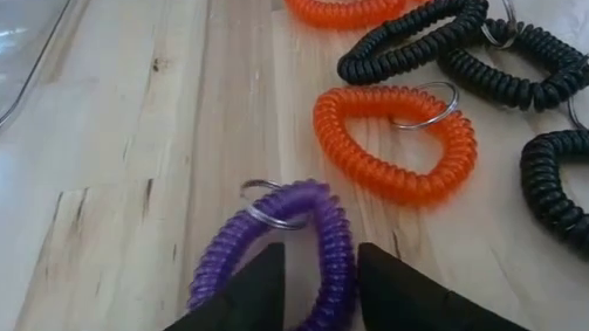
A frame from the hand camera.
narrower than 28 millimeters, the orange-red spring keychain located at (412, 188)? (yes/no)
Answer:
no
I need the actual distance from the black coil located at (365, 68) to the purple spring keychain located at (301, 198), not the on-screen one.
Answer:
About 64 millimeters, straight-line.
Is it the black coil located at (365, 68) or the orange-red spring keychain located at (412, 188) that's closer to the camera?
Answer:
The orange-red spring keychain is nearer.
